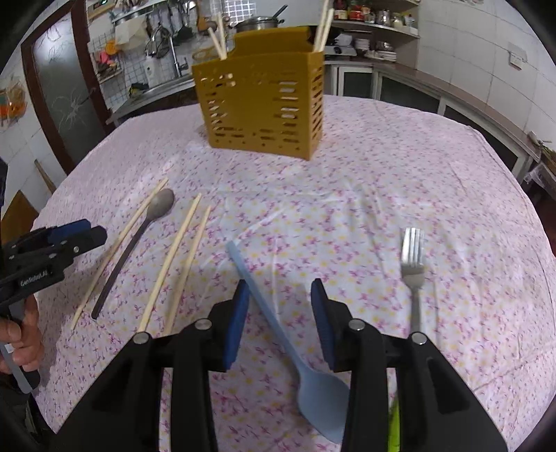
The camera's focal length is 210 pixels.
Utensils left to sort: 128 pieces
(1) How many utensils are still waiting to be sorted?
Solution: 128 pieces
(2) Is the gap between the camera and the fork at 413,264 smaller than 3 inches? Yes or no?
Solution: no
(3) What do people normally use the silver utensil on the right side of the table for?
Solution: picking up food to eat
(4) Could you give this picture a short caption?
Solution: Utensils scattered on a kitchen table
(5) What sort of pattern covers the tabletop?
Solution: small floral print
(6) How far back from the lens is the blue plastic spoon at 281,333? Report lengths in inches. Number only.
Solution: 5.2
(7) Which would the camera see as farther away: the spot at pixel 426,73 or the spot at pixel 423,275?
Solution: spot at pixel 426,73
